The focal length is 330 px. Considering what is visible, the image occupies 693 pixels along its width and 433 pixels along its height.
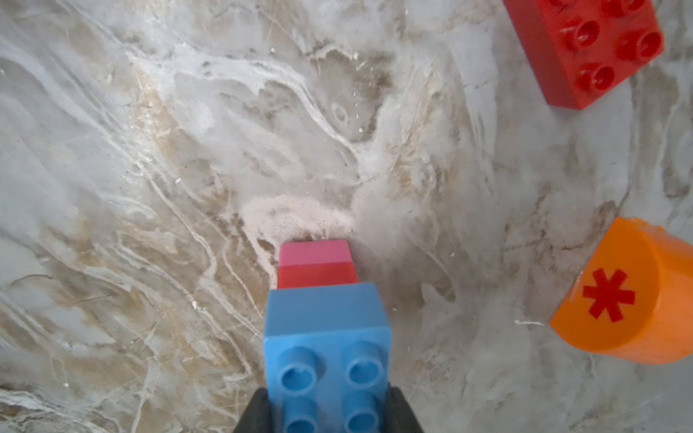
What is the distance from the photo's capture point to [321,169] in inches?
5.71

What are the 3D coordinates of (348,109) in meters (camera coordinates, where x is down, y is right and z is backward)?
(-0.041, 0.000, -0.137)

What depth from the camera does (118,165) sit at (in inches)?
5.34

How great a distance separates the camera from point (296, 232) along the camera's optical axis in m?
0.155

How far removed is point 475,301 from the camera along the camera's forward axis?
0.181m

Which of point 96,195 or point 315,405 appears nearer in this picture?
point 315,405

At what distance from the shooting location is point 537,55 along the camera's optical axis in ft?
0.425

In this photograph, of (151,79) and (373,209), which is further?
(373,209)

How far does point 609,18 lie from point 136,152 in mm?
181

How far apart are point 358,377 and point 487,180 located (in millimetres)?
108

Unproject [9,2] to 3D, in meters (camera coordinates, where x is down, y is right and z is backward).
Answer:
(-0.071, -0.120, -0.111)

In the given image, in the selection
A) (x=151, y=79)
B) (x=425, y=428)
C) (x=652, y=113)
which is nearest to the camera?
(x=151, y=79)

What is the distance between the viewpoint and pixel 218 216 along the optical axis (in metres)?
0.149

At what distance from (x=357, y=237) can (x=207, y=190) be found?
71 mm

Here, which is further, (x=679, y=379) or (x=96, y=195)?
(x=679, y=379)

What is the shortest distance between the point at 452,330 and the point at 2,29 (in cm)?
23.2

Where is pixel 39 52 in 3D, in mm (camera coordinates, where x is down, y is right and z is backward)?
(-57, -115, -118)

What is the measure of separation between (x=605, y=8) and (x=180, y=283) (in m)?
0.199

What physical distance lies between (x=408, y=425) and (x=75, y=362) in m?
0.189

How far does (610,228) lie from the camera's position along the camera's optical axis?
17.0 cm

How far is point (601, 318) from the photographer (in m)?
0.165

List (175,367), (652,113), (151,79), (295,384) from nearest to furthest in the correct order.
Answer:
1. (295,384)
2. (151,79)
3. (652,113)
4. (175,367)

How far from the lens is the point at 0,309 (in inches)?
6.13
